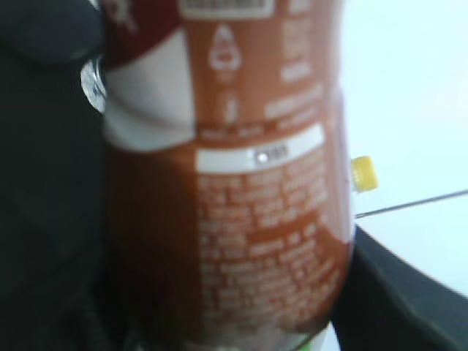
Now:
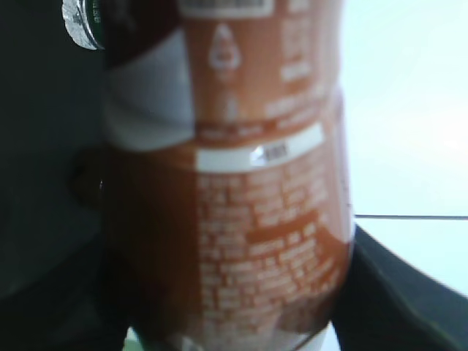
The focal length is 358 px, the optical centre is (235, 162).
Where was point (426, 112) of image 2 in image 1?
[456, 80]
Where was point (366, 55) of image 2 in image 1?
[375, 41]
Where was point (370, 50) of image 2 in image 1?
[378, 35]
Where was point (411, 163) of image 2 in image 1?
[455, 135]
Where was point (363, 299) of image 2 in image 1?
on the gripper
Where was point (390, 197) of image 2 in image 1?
[443, 175]
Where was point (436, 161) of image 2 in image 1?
out of view
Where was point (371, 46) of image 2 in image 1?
[377, 31]
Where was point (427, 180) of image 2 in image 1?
out of view
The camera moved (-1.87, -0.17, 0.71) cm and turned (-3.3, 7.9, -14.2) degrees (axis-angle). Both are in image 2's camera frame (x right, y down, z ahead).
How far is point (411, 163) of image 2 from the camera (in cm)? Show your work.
Same point in image 1: (455, 135)
Lens distortion: small
Corrected for the turn = (455, 135) rotated by (3.3, -7.9, 14.2) degrees = (395, 162)
Shift in x = 395 − 411 = -16 px
Pixels from centre = 395 − 235 = 160 px
Depth = (focal length × move right − pixels from centre × move ahead) ÷ shift = (358 × (-1.87) − 160 × 0.71) ÷ (-16) = (-669.46 − 113.6) ÷ (-16) = -783.06 ÷ (-16) = 48.9 cm
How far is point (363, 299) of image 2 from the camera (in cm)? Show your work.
Same point in image 1: it moves with the camera, so can't triangulate
Depth ≈ 8.2 cm
